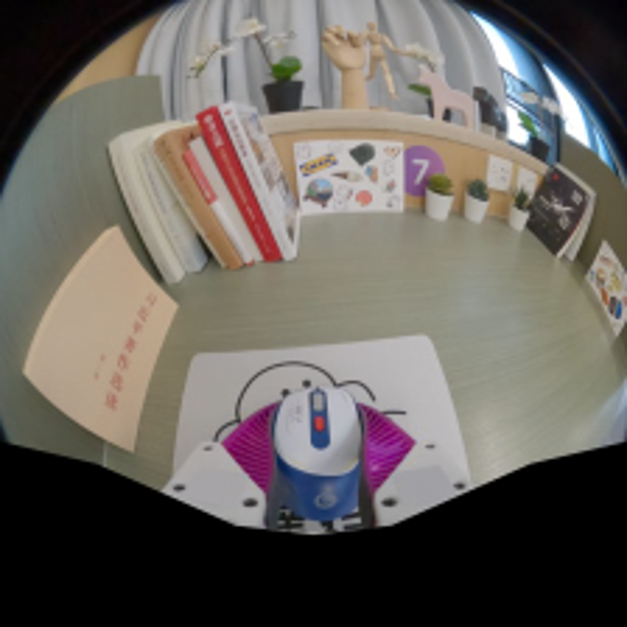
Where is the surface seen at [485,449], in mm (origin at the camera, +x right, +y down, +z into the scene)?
(154, 122, 150)

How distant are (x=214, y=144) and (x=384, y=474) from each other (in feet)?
1.09

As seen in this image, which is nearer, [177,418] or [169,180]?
[177,418]

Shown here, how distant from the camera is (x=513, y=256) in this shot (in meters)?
0.34

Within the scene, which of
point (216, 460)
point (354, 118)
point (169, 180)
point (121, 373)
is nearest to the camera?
point (216, 460)

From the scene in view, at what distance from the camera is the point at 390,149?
373 mm

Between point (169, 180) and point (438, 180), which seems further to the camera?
point (438, 180)

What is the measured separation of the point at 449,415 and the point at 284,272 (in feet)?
0.88

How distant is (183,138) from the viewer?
220 mm

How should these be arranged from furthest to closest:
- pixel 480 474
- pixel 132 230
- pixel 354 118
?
pixel 354 118
pixel 132 230
pixel 480 474

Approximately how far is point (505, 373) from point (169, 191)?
47.3cm

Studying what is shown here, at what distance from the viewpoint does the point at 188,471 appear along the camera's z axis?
0.07 metres

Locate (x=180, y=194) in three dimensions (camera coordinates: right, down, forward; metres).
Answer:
(-0.173, -0.153, 0.256)

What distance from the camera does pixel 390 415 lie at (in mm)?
190

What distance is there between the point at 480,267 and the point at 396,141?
0.916 feet

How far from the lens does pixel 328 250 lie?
0.36m

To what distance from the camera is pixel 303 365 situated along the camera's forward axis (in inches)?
9.15

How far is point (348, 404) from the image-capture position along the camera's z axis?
12.7 centimetres

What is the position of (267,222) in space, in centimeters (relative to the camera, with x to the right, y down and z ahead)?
(-6.2, -12.1, 30.9)

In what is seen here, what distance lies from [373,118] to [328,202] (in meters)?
0.20

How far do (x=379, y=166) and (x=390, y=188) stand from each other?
0.168 ft

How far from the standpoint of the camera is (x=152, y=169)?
0.742 feet

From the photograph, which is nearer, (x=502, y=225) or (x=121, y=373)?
(x=121, y=373)
